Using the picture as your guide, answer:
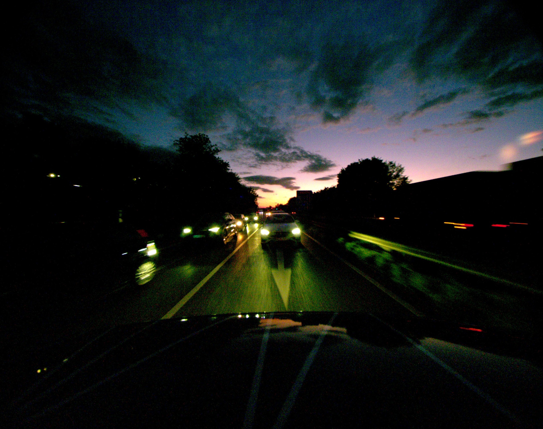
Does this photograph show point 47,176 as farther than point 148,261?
Yes

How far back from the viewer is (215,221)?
37.6 feet

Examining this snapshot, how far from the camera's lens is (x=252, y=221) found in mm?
29114

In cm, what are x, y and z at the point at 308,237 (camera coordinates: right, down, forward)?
(213, 127, 1143)

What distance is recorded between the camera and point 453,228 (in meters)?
12.5

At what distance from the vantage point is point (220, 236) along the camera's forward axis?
8.64m

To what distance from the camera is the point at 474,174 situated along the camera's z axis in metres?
11.1

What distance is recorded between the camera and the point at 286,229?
8.54 meters

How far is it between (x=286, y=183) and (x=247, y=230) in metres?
15.2

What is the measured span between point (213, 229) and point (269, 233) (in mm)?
2596

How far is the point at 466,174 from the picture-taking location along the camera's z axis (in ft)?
37.8

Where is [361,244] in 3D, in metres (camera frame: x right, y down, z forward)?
(3.16, 0.99, 6.81)

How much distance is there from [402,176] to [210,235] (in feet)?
126

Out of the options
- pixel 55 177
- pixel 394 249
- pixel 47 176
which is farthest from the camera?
pixel 55 177

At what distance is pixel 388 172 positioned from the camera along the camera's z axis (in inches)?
1390

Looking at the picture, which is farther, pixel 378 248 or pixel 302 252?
pixel 302 252

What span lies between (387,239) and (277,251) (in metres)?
3.92

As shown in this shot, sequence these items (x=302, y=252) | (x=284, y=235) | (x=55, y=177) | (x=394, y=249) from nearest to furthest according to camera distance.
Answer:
(x=394, y=249)
(x=302, y=252)
(x=284, y=235)
(x=55, y=177)

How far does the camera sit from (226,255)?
7.52 meters

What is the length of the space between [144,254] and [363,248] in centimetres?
638

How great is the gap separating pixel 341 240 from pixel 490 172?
32.9ft

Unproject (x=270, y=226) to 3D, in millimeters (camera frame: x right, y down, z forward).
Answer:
(-100, 466, 9232)

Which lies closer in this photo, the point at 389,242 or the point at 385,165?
the point at 389,242
